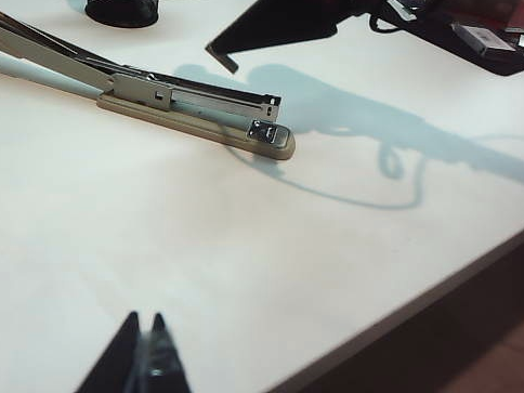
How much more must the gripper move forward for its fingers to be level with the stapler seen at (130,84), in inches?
Something like 11.5in.
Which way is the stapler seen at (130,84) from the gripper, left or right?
From what I can see, left.
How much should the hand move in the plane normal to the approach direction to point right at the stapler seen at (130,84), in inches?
The gripper should go 1.7in left and 2.9in down.
